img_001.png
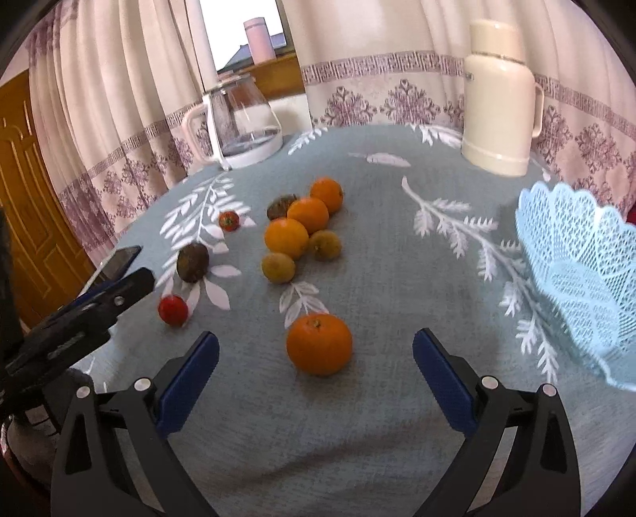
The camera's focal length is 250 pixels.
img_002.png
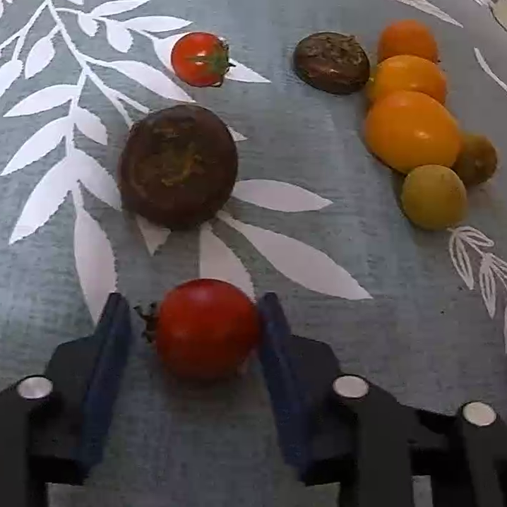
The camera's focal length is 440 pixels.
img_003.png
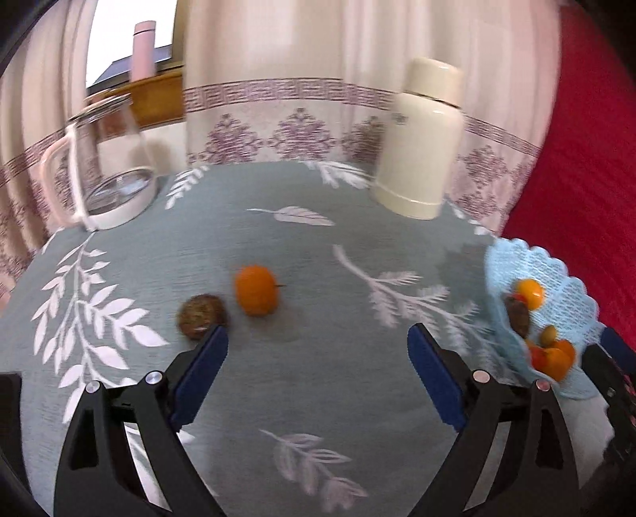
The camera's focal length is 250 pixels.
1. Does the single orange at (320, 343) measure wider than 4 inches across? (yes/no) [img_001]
no
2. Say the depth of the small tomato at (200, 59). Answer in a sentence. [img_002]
The depth is 7.6 inches.
